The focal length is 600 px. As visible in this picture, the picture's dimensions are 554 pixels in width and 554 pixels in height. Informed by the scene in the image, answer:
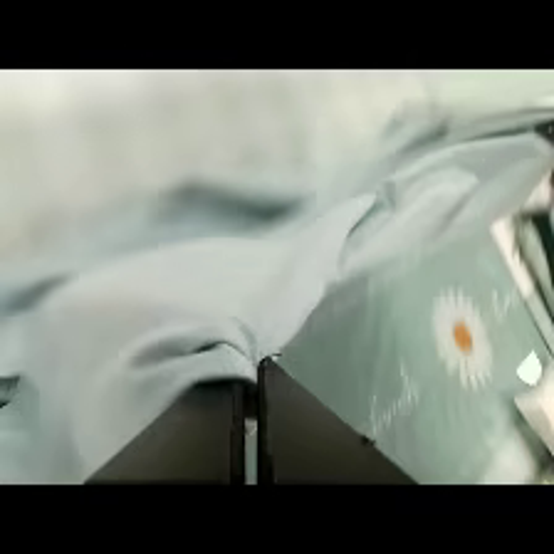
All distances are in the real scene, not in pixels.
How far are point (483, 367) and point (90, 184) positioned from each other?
1.728 feet

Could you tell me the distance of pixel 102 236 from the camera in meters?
0.469

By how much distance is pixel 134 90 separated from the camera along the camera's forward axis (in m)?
0.508

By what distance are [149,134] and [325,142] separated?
0.217 m

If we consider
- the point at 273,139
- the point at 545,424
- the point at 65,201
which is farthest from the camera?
the point at 545,424

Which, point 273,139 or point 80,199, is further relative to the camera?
point 273,139

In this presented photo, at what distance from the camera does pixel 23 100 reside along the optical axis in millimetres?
444

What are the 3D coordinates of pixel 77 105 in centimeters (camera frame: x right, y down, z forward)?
(-14.4, -14.5, 47.3)

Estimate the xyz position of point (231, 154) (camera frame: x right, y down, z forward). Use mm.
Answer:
(-26, -126, 566)

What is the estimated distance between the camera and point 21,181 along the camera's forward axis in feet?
1.441

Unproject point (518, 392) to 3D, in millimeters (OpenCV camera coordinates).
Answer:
(334, 136, 765)

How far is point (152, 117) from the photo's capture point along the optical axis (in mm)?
517

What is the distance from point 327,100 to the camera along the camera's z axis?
0.667 m

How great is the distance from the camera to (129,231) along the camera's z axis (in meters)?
0.483

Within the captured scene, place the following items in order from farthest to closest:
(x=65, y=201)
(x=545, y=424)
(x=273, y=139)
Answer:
1. (x=545, y=424)
2. (x=273, y=139)
3. (x=65, y=201)

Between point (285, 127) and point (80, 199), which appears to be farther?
point (285, 127)

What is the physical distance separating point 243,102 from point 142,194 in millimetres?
160

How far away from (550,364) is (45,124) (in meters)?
0.714

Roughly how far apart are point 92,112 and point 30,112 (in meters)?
0.051

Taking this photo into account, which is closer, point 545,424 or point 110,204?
point 110,204

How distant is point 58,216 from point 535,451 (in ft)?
2.086

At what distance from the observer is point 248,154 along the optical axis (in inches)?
22.76

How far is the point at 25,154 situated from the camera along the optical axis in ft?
1.454
